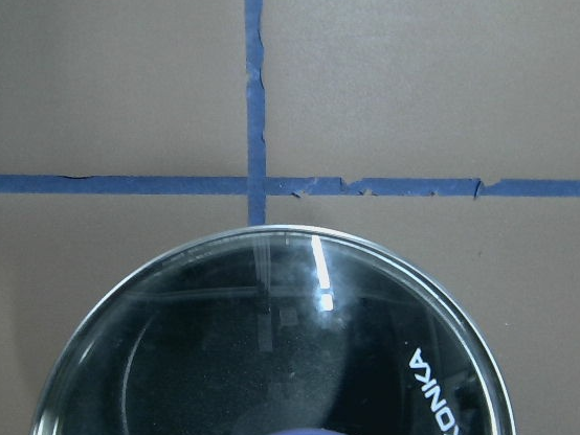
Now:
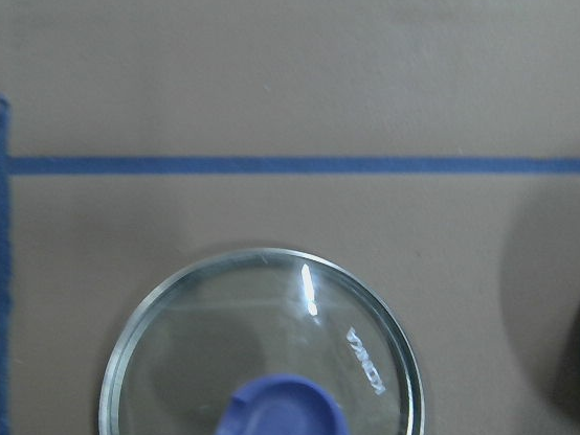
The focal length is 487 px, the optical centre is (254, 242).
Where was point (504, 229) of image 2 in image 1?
[26, 255]
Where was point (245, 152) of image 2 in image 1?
out of view
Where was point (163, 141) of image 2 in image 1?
out of view
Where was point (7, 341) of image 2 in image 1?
out of view
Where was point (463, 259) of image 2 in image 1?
out of view
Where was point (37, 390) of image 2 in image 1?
out of view
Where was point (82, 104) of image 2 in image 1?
out of view
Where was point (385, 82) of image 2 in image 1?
out of view
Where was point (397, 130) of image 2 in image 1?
out of view
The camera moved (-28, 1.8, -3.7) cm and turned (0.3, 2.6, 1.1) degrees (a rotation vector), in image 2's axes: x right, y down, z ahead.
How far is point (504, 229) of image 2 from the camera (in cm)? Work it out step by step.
Same point in image 1: (26, 255)
Lens distortion: small
Without the rotation = (26, 255) rotated by (-0.3, -2.6, -1.1) degrees = (-1, 263)
Parallax in x = -1 - 504 = -505 px
Pixels from centre = -1 - 254 = -255 px
Depth = (focal length * move right - pixels from centre * move ahead) / parallax = (487 * (-28) - (-255) * (-3.7)) / (-505) = (-13636 - 943.5) / (-505) = -14579.5 / (-505) = 28.9 cm
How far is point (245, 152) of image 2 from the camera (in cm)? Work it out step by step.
Same point in image 1: out of view, so can't triangulate
Depth by eye ≈ 27.3 cm
